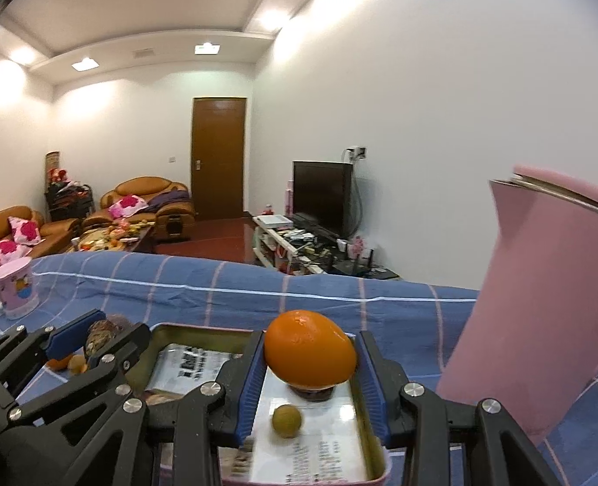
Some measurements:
lens-to-orange at column 310, row 353 distance ... 10 cm
range to the small brown-yellow fruit at column 287, row 421 ... 16 cm
pixel column 151, row 281 depth (from camera) ... 32 cm
pixel column 426, row 114/pixel column 507, row 197 farther from lens ... pixel column 426, row 114
